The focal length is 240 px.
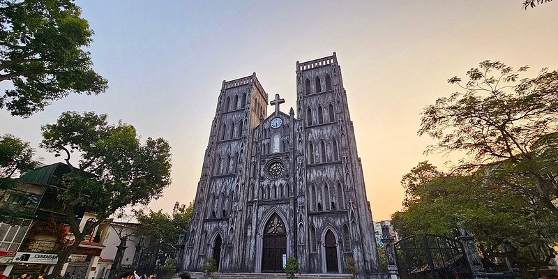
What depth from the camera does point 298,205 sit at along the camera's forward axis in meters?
19.1

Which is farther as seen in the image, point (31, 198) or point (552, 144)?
point (31, 198)

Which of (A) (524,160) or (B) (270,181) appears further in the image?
(B) (270,181)

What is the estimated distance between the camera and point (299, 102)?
25.2 m

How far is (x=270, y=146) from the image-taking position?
2400 cm

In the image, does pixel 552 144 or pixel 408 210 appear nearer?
pixel 552 144

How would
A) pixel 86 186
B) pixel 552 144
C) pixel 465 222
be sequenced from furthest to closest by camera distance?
pixel 86 186
pixel 465 222
pixel 552 144

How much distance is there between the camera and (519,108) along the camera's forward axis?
791 centimetres

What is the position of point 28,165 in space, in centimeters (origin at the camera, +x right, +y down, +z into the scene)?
(-1526, 159, 1470)

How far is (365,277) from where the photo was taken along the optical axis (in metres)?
15.4

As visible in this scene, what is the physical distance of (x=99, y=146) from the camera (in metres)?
17.4

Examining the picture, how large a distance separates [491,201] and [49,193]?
30525mm

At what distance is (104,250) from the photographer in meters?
26.5

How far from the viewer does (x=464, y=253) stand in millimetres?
11320

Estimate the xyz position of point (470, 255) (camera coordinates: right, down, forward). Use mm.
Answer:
(8790, 5332, 11086)

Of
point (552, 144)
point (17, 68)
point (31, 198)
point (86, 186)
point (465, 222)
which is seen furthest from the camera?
point (31, 198)

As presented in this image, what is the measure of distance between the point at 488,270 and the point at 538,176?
1269cm

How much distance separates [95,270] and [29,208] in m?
8.43

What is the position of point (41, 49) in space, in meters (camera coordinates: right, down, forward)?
(-8.18, -3.11, 8.32)

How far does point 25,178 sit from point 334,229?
27296 mm

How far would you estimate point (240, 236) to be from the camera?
64.9 ft

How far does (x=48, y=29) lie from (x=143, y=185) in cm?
1351

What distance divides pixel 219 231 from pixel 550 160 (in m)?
20.3
